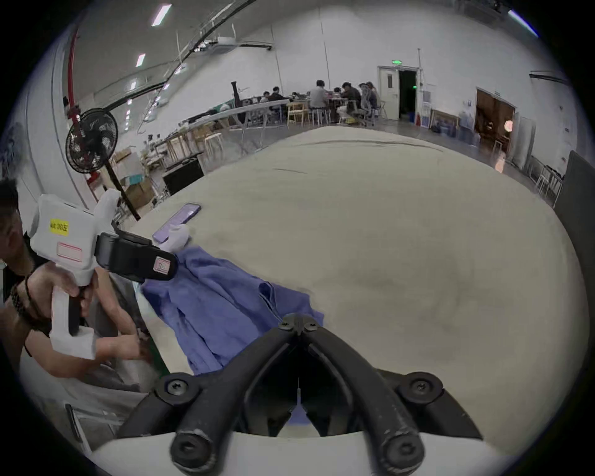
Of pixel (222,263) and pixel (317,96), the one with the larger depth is pixel (317,96).
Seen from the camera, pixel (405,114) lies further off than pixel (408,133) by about 1.43m.
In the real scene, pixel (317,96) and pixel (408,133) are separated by 2.45m, point to point.
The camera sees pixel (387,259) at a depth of 0.26m.
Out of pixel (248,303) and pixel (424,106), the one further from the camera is pixel (424,106).
